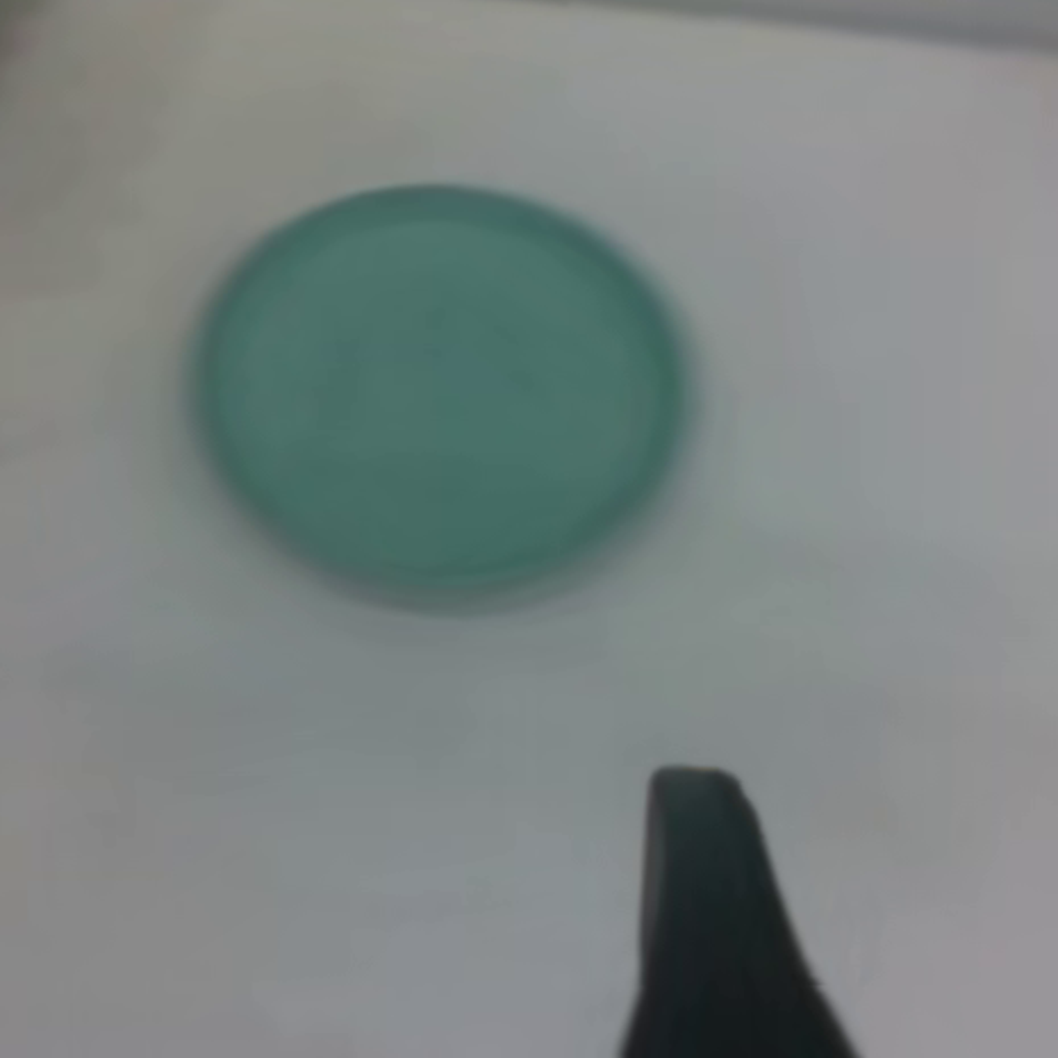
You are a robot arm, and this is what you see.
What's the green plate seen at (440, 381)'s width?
19.9cm
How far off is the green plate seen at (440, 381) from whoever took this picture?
57.3cm
